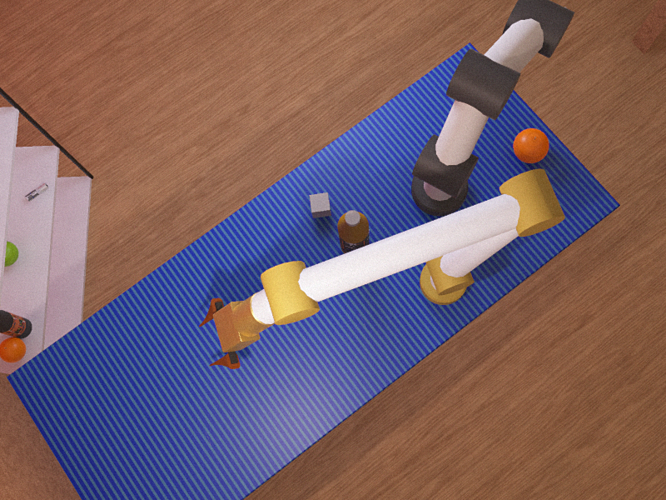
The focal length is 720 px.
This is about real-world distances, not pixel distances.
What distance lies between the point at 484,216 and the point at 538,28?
45.4 centimetres

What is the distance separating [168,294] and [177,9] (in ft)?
4.795

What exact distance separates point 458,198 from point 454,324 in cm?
27.6

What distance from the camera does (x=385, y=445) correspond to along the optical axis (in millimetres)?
2236

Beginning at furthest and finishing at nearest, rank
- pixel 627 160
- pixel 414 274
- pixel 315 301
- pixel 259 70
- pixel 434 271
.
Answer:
pixel 259 70 → pixel 627 160 → pixel 414 274 → pixel 434 271 → pixel 315 301

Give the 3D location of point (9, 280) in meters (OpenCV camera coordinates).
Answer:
(-0.956, 0.090, 2.138)

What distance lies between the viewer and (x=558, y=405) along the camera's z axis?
7.348ft

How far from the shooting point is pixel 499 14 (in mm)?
2596

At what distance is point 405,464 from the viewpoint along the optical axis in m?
2.218

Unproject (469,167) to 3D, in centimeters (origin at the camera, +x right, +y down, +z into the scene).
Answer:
(27.3, -16.4, 144.4)

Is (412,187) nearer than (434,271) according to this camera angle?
No

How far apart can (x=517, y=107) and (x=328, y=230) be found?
1.727 feet

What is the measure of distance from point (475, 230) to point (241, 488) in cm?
75.5

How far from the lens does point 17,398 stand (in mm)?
1555

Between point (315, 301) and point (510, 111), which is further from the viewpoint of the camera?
point (510, 111)

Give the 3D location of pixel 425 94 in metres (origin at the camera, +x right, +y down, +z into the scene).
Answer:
(0.218, -0.365, 1.702)

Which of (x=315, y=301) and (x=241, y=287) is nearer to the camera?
(x=315, y=301)

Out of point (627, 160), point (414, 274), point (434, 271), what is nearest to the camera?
point (434, 271)

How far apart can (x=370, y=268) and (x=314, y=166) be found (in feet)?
1.851

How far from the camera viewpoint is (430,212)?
63.32 inches

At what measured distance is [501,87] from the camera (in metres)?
1.299

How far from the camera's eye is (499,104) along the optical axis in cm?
130.8

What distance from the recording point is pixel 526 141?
62.44 inches
